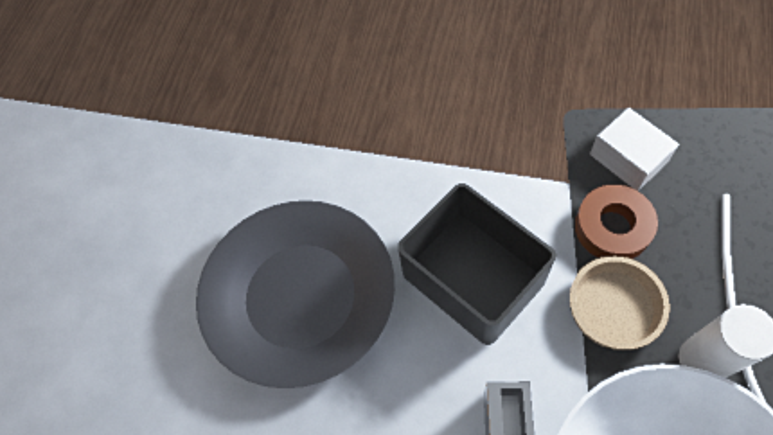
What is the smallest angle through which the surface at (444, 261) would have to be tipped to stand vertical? 90 deg
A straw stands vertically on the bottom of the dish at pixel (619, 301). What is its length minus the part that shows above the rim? 1.5 cm
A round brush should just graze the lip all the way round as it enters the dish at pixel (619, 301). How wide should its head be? 7.3 cm
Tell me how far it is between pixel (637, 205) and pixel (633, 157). 4.5 cm
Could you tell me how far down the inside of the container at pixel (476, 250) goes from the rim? 5.4 cm
